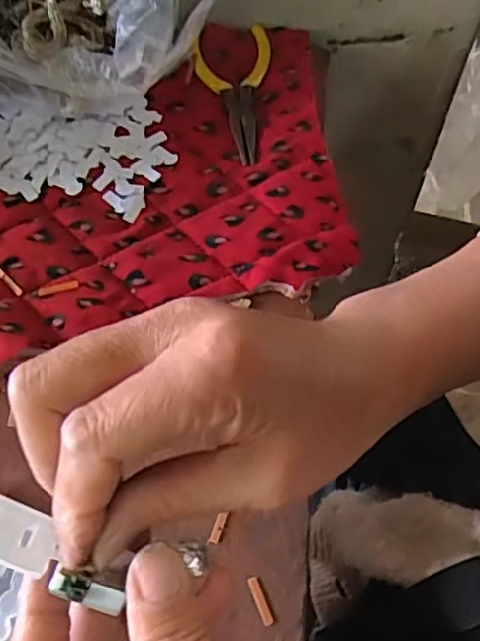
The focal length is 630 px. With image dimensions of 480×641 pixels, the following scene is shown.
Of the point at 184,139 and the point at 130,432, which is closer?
the point at 130,432

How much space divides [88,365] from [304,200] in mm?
227

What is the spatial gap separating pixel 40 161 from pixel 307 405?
0.27 metres

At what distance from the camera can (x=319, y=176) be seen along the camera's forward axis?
39.7 centimetres

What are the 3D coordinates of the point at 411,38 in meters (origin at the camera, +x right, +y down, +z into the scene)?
(0.122, -0.196, 0.464)

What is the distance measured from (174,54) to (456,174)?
0.81 meters

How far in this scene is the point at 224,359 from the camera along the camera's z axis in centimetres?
18.0

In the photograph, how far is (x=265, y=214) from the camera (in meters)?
0.38

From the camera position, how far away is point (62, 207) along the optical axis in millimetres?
385

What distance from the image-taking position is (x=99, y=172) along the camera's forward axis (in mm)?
397

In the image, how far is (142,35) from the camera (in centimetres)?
37.7

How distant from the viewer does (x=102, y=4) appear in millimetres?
380

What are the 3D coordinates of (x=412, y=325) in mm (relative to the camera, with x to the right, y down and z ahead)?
(69, 3, 251)

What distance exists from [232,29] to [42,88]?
0.14 m

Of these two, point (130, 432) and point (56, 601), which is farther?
point (56, 601)

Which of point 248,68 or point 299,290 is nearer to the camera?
point 299,290

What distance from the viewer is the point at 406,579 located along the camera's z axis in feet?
1.10

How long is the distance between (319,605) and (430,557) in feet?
0.44

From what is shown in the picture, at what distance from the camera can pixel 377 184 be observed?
0.60 m

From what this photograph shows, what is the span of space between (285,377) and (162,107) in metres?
0.28

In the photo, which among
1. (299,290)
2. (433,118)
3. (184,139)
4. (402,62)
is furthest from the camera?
(433,118)

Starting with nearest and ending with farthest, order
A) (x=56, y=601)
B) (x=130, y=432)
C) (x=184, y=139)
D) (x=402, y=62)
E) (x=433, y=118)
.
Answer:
1. (x=130, y=432)
2. (x=56, y=601)
3. (x=184, y=139)
4. (x=402, y=62)
5. (x=433, y=118)

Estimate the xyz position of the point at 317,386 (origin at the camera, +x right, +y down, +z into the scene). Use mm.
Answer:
(27, 23, 214)
